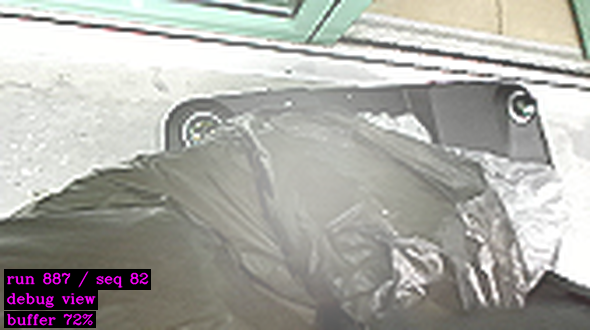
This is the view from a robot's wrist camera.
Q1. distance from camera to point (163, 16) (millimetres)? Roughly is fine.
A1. ~663 mm.

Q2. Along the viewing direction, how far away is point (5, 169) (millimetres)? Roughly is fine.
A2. ~620 mm.

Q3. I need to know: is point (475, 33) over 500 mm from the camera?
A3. Yes.

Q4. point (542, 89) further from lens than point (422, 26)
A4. Yes.

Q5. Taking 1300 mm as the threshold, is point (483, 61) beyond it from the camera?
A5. No.

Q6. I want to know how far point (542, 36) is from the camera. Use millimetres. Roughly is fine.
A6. ~959 mm.

